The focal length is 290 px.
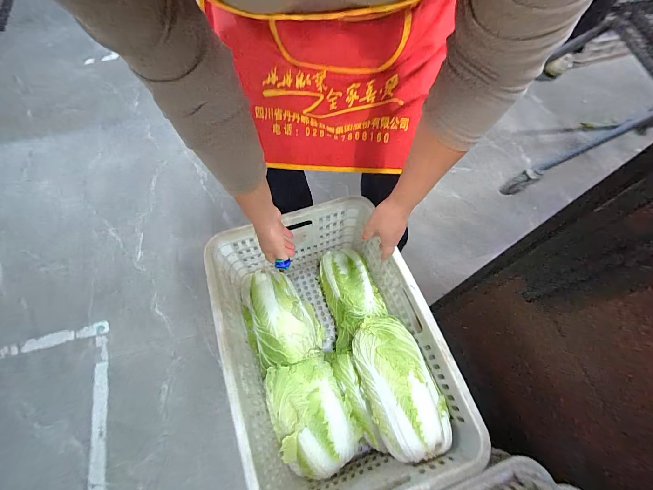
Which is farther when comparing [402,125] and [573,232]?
[402,125]

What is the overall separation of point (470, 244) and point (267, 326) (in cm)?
79.1

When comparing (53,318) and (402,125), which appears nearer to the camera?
(402,125)

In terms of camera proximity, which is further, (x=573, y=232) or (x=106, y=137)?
(x=106, y=137)

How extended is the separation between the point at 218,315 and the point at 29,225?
1088 mm

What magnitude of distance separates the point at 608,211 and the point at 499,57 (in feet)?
0.728

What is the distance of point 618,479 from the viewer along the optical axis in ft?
1.350

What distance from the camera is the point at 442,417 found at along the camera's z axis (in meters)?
0.606

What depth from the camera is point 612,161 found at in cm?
127.0

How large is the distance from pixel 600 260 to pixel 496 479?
0.413 m

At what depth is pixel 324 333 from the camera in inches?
36.63

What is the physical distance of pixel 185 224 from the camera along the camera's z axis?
1.107m

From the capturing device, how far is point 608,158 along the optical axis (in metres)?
1.282

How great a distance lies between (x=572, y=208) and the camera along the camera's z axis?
385 millimetres

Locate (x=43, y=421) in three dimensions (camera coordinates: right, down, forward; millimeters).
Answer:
(-790, 492, 817)

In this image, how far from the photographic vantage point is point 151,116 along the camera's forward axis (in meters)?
1.346

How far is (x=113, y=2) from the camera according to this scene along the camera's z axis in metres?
0.212

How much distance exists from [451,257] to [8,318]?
5.064ft

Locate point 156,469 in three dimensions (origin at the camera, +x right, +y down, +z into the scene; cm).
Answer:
(-45.8, 60.3, 78.7)

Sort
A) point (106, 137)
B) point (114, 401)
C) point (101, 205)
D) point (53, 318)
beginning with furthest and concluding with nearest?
point (106, 137) > point (101, 205) > point (53, 318) > point (114, 401)

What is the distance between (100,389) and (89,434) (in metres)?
0.113

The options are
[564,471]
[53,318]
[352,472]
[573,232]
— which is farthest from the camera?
[53,318]

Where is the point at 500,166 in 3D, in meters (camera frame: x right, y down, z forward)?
(0.750, -0.335, 1.258)
